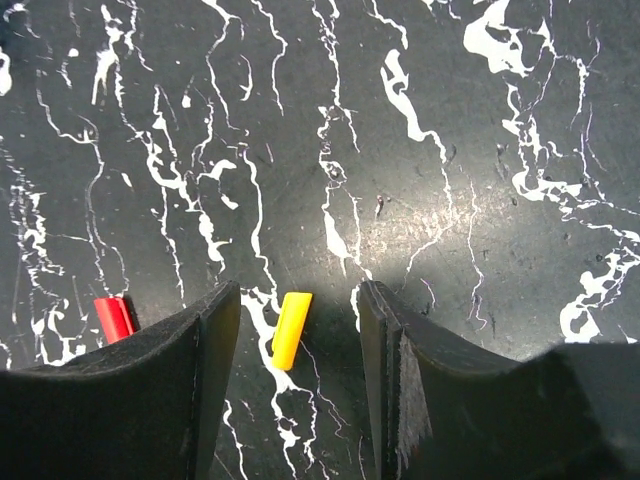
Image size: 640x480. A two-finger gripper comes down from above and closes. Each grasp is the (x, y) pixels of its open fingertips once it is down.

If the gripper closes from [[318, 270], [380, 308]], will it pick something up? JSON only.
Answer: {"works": false, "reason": "misses"}

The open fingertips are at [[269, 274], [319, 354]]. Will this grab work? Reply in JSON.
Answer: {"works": false, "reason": "slips"}

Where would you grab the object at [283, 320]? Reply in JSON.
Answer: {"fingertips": [[260, 319], [323, 337]]}

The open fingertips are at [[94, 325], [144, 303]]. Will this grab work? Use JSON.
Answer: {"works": true}

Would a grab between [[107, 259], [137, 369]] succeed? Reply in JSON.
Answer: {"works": true}

